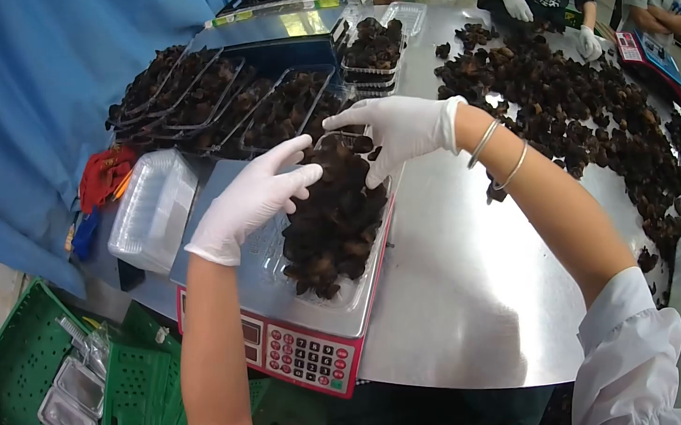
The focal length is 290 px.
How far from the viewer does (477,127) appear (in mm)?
222

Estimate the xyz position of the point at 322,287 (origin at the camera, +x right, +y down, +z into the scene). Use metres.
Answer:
(-0.020, 0.085, 0.315)

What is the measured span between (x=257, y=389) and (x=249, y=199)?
1.155 metres

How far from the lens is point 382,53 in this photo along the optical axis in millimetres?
561

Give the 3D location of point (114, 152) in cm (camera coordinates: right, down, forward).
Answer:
(-70.8, -18.0, 68.1)

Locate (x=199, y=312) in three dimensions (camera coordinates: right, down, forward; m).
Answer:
(-0.122, 0.088, 0.218)

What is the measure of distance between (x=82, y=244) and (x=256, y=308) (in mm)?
685

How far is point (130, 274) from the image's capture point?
51.2 cm

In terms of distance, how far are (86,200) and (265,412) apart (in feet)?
3.742

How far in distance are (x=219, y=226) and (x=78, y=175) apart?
2.947 feet

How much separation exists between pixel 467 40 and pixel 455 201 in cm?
53.0

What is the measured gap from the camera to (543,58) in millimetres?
557

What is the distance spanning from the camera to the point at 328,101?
0.552m

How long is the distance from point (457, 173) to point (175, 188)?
1.738ft

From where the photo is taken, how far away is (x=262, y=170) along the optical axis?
0.849 ft

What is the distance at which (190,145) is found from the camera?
0.625 m

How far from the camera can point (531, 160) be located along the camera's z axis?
20.5cm

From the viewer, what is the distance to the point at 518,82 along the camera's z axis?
528 mm
